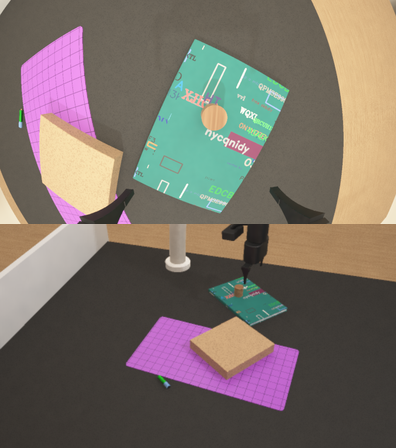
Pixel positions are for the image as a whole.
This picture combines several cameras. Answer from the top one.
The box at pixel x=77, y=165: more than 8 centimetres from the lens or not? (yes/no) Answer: Yes.
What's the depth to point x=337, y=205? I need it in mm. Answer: 1193
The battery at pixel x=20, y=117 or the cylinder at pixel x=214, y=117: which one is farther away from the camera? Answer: battery
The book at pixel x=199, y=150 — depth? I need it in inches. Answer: 8.2
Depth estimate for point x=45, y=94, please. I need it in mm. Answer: 207
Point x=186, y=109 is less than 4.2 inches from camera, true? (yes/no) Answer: No.
